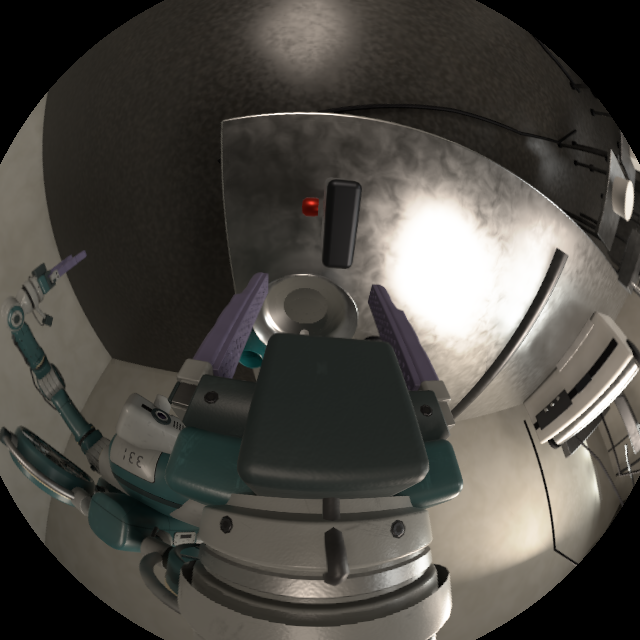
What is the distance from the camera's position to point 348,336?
67.9cm

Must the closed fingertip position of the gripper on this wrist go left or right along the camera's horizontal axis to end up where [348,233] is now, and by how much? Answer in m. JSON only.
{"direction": "right", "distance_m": 0.041}

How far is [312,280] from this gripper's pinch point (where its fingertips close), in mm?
460

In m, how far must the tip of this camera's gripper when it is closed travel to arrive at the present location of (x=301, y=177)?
0.44

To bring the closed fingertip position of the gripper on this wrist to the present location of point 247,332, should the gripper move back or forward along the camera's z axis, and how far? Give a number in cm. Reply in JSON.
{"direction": "back", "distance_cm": 4.9}

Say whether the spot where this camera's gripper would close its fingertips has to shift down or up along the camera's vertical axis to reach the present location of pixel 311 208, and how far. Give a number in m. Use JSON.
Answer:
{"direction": "up", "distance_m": 0.207}

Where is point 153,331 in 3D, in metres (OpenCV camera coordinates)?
(-1.951, 0.135, 1.982)

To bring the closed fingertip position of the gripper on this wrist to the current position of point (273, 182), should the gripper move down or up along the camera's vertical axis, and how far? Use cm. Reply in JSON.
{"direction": "up", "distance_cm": 32.2}

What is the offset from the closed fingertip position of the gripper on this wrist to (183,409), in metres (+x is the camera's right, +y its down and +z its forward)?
(-0.047, 0.057, -0.107)

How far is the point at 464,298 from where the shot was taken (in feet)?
2.20

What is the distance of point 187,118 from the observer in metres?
0.78

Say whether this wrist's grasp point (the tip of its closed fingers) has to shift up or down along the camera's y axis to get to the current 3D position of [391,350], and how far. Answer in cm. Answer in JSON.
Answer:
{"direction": "down", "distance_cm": 3.3}

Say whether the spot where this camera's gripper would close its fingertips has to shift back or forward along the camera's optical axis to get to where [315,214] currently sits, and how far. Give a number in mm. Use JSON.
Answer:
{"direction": "forward", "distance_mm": 253}

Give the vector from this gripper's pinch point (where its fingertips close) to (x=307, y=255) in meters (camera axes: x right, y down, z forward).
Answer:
(-0.035, -0.157, 0.423)

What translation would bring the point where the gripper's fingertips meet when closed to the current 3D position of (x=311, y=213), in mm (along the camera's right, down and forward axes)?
(-18, -200, 249)

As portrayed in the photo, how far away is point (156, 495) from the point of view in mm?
196

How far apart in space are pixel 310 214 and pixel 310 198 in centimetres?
3.6

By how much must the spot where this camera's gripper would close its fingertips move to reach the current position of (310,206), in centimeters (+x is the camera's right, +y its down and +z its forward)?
(-1.9, -21.1, 23.7)

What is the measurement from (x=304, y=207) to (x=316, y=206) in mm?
25

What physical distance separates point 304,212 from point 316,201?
1.38 inches
